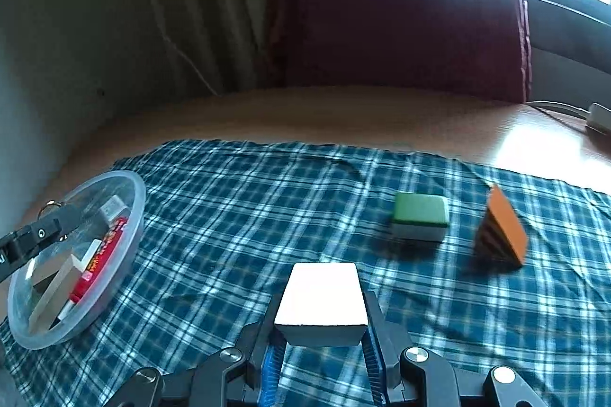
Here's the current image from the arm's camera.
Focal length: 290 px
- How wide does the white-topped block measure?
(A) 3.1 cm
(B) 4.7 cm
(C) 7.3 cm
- (A) 3.1 cm
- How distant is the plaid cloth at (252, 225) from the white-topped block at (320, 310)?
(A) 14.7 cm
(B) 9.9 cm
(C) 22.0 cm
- (A) 14.7 cm
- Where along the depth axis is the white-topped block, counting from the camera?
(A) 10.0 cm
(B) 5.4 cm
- (A) 10.0 cm
